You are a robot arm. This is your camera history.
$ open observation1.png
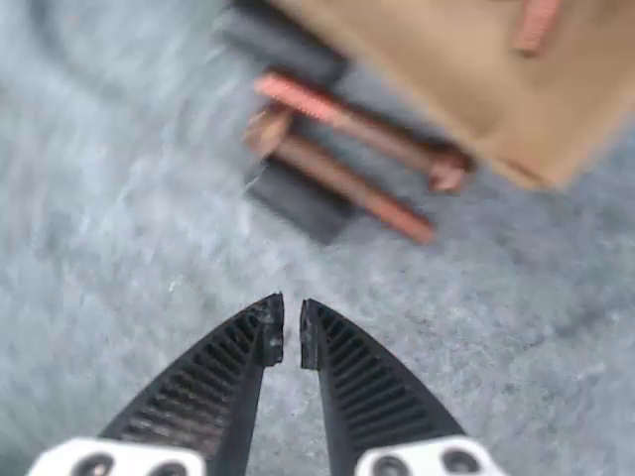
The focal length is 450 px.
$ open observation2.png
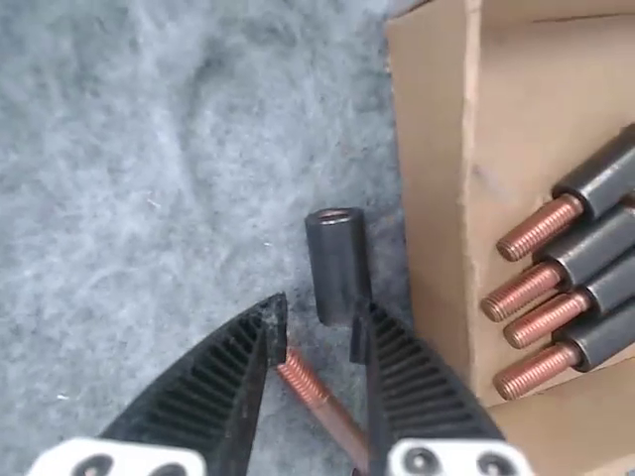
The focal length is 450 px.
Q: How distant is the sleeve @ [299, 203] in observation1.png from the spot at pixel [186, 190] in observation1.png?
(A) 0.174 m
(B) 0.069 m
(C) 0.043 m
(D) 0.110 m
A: (C)
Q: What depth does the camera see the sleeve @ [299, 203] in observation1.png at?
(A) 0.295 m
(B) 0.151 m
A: (B)
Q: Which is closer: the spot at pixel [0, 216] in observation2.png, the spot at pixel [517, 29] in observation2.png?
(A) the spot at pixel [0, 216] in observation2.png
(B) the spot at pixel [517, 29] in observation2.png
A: (A)
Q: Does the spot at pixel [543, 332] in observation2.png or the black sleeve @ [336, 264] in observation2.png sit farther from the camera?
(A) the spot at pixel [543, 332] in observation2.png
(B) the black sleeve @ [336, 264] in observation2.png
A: (A)
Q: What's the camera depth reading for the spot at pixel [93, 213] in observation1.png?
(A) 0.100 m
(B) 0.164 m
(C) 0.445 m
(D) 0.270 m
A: (B)
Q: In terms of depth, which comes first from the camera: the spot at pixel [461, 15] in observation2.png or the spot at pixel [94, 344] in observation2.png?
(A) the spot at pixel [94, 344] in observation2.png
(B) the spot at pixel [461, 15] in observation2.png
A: (B)
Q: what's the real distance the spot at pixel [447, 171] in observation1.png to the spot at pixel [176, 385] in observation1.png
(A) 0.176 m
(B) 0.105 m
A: (B)
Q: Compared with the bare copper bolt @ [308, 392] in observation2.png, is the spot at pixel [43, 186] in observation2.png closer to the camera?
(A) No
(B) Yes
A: (B)
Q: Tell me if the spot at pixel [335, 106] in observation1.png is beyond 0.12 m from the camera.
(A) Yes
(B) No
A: (A)
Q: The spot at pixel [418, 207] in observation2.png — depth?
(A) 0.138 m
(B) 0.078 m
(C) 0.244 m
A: (A)
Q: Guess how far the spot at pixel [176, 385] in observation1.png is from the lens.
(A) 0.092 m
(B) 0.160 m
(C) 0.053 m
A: (A)
